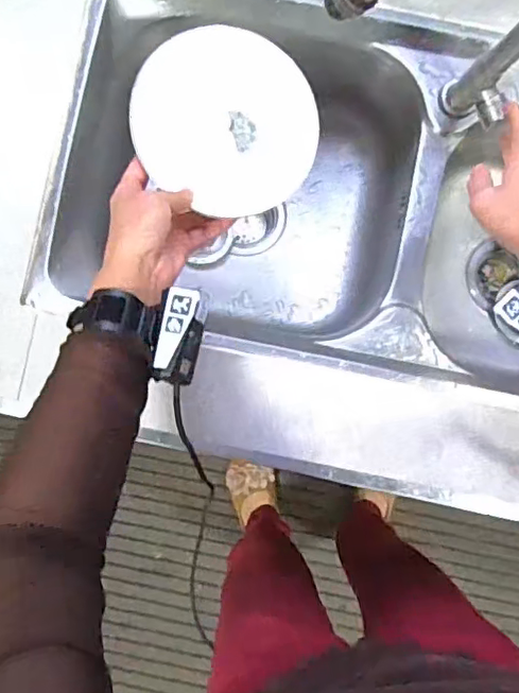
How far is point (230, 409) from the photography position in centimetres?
63.5

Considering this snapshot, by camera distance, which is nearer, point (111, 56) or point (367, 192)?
point (111, 56)

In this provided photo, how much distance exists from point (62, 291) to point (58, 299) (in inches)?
0.48

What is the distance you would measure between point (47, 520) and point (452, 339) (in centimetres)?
64.3

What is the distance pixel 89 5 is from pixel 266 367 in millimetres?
441

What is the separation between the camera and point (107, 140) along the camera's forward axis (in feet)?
2.326

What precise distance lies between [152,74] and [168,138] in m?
0.056

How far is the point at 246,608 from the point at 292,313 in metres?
0.398

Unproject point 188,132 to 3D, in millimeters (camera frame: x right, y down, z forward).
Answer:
(-68, -203, 572)

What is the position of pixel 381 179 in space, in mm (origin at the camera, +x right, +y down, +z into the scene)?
(161, -223, 824)

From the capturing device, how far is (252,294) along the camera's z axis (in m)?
0.843

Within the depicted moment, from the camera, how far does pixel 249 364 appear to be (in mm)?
635

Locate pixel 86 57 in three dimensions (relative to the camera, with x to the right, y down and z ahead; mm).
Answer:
(-190, -317, 658)

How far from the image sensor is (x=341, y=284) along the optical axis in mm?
831

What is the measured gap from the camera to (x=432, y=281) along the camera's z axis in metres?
0.836

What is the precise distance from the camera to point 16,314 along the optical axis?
636 mm

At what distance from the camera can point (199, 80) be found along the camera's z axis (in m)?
0.568

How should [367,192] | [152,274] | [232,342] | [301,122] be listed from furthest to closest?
[367,192]
[232,342]
[301,122]
[152,274]

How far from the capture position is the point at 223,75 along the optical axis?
0.574 meters

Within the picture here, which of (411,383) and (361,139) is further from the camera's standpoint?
(361,139)

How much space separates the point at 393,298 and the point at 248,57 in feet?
0.967

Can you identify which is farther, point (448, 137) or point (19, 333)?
point (448, 137)

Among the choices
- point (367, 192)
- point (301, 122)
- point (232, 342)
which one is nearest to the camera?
point (301, 122)
